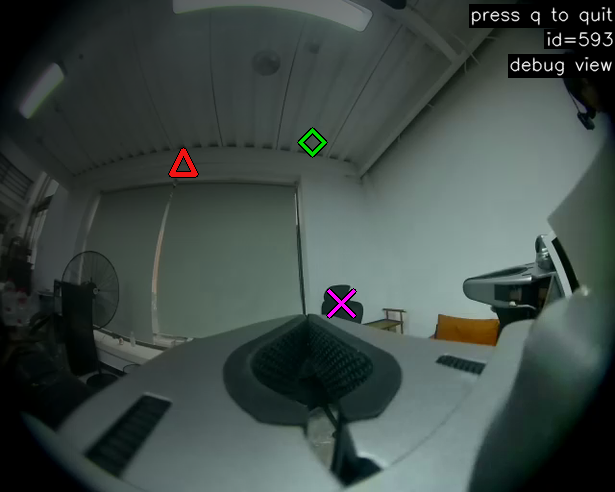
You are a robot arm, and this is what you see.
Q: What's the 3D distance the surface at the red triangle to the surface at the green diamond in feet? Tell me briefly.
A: About 6.4 feet.
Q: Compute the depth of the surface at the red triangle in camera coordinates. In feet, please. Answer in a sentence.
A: It's 5.0 feet away.
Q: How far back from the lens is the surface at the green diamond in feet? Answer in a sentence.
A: I'd estimate 6.4 feet.
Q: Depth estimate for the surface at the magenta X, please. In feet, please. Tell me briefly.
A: 4.4 feet, roughly.
